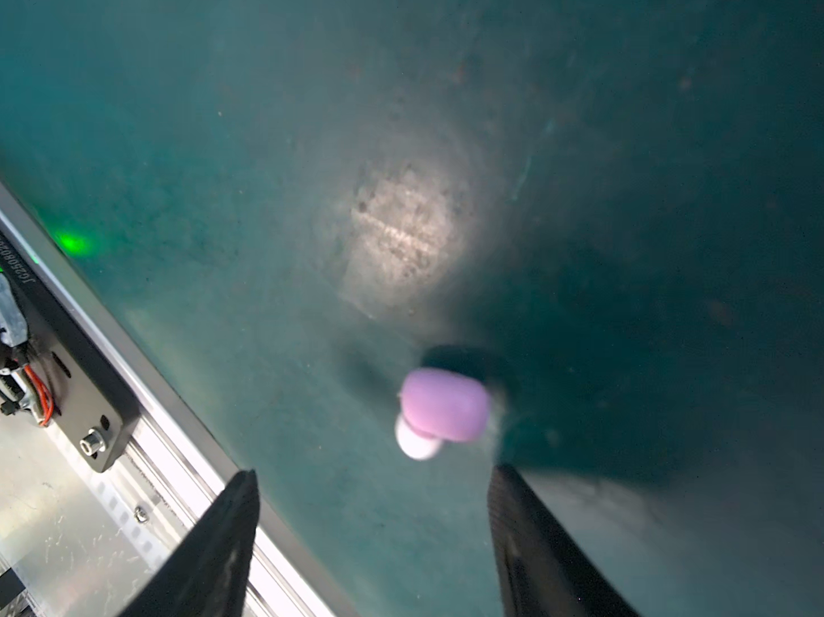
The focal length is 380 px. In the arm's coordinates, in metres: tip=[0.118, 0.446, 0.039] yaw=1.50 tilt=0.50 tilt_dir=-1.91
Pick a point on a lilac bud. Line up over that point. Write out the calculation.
Lilac bud: pixel (444, 406)
Where the gripper would land: (393, 425)
Gap right in the picture ≈ 0.017 m
Gap up in the picture ≈ 0.016 m
Picture right, in the arm's axes = (cos(yaw), sin(yaw)) = (cos(1.50), sin(1.50)) = (0.071, 0.997)
Picture up, in the arm's axes = (-sin(yaw), cos(yaw)) = (-0.997, 0.071)
Move = gap right · picture right + gap up · picture up = 0.017 · (0.071, 0.997) + 0.016 · (-0.997, 0.071) = (-0.015, 0.018) m
Goal = tip + move = (0.118, 0.446) + (-0.015, 0.018) = (0.103, 0.464) m
Distance to move = √((-0.015)² + 0.018²) = 0.023 m
Lined up to begin with (within 0.02 m)? 0.023 ≥ 0.02, so no
